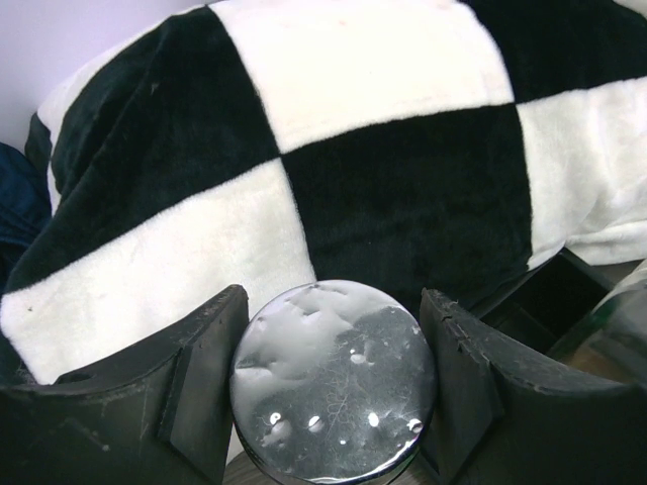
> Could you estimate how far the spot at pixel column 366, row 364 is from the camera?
Approximately 0.119 m
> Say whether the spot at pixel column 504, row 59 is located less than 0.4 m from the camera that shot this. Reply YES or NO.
YES
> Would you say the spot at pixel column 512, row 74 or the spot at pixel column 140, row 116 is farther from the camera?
The spot at pixel column 512, row 74
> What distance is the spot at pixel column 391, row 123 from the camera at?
Approximately 0.229 m
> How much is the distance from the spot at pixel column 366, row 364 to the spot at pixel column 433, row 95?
Approximately 0.173 m
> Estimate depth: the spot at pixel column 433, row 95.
Approximately 0.239 m
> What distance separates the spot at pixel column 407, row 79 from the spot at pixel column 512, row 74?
Approximately 0.071 m
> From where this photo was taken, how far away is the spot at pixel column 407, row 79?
Approximately 0.238 m
